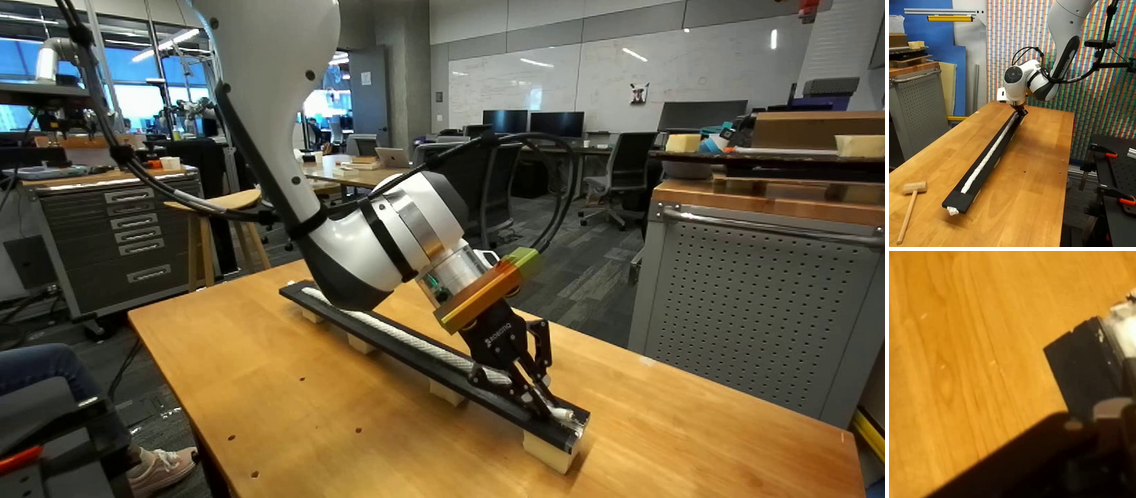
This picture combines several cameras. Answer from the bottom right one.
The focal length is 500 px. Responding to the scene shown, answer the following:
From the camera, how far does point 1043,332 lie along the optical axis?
0.278 metres

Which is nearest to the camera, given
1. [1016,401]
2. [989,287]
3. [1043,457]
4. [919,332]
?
[1043,457]

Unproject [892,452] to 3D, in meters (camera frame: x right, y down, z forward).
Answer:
(-0.073, 0.048, 0.322)

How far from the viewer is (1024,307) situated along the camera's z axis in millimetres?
289

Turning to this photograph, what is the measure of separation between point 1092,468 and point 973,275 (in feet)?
0.713

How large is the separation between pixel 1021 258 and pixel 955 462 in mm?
126

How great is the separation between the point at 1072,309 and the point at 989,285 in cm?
6.2

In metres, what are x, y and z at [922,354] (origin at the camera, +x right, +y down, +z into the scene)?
(-0.057, -0.013, 0.326)

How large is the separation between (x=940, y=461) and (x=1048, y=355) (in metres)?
0.126

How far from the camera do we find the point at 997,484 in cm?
10.1

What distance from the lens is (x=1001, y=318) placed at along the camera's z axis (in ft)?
0.972

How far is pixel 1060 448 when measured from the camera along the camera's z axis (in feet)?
0.365

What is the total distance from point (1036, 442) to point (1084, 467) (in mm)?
14

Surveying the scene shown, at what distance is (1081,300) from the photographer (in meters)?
0.269

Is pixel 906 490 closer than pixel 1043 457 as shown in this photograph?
No

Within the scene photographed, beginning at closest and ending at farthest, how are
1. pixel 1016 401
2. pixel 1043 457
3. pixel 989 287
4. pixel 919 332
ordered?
pixel 1043 457, pixel 1016 401, pixel 989 287, pixel 919 332

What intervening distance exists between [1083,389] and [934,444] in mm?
139

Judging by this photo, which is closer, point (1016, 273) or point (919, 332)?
point (1016, 273)

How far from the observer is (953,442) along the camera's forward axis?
0.976 ft

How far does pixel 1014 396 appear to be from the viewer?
0.281 metres

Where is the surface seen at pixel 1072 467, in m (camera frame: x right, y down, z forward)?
(0.014, 0.021, 0.114)

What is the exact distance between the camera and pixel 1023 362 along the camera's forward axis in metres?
0.282
